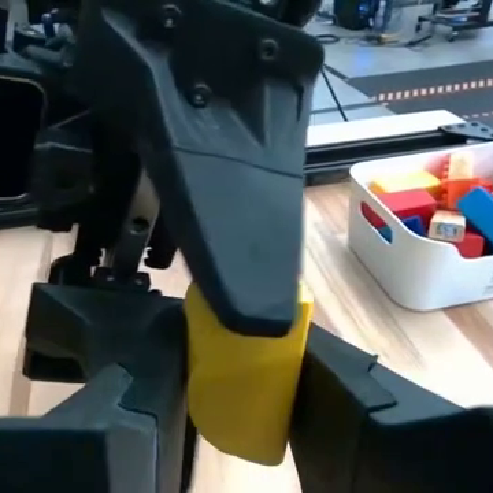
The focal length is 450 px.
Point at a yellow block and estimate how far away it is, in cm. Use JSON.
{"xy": [244, 370], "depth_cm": 8.1}
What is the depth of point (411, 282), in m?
0.371
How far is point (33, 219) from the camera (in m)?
0.542
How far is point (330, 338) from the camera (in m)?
0.084
